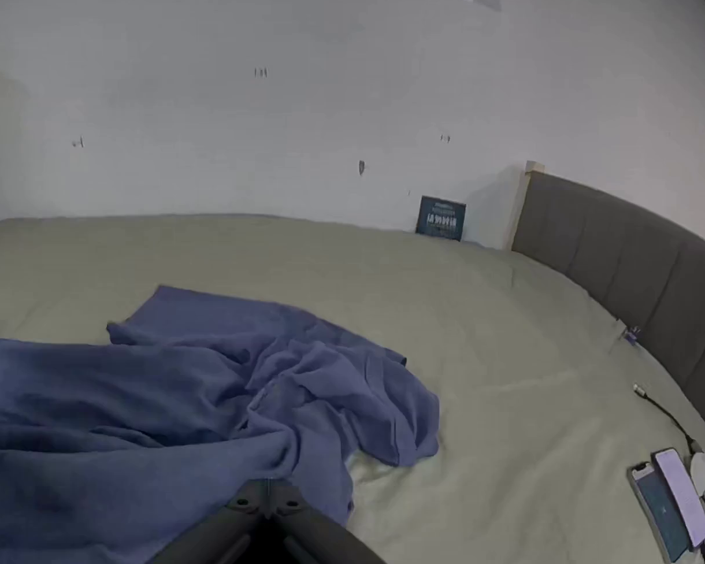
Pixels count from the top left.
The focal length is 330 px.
the spot at pixel (541, 308) depth value (centimetres) ... 62.5
the spot at pixel (156, 170) depth (centimetres) ... 91.7
distance the spot at pixel (541, 308) to the spot at pixel (452, 249) (centimetres) ... 36.1
the spot at pixel (263, 80) distance to camera (centimetres) ... 88.6
